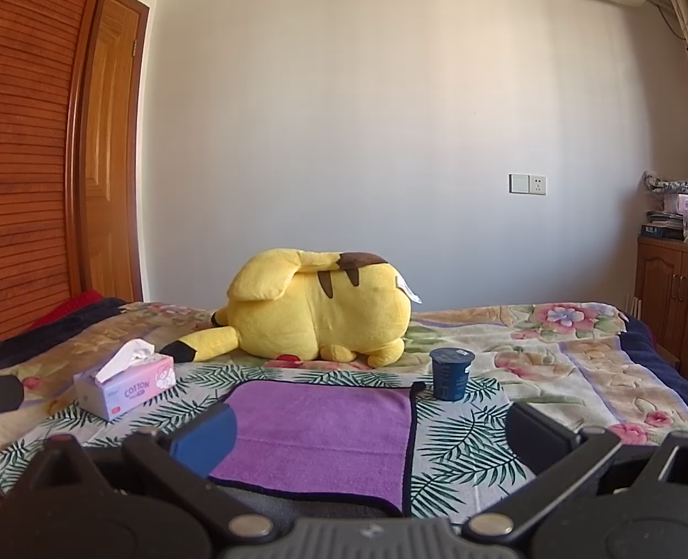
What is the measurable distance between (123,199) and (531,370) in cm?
189.9

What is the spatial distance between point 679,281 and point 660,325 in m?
0.232

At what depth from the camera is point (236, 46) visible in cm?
172.1

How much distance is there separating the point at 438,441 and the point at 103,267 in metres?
1.752

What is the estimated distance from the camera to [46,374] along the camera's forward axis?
1.992 ft

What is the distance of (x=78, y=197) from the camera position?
92.5 centimetres

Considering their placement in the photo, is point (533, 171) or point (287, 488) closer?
point (287, 488)

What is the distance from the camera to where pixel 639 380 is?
587mm

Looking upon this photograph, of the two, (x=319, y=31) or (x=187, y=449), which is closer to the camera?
(x=187, y=449)

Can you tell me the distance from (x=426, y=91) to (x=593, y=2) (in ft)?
3.393

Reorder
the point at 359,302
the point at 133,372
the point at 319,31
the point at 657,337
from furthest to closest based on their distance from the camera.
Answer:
the point at 319,31, the point at 657,337, the point at 359,302, the point at 133,372

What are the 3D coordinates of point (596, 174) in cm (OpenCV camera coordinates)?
(110.7, -49.2, 152.4)

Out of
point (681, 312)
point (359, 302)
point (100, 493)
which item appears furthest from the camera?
point (681, 312)

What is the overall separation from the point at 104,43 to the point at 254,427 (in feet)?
6.511

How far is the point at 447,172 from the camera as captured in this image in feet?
5.440

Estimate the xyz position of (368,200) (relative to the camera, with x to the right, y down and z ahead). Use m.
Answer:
(0.104, -0.342, 1.736)

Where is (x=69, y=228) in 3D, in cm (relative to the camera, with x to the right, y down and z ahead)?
(-73.8, -14.9, 91.1)

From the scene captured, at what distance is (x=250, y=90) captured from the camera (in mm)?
1745

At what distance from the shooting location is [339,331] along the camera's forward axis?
2.553 ft

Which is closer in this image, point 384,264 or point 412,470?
point 412,470

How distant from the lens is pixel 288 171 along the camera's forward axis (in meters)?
1.778

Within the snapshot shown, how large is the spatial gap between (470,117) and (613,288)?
1006 millimetres

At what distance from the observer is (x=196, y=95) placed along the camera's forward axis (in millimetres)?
1793
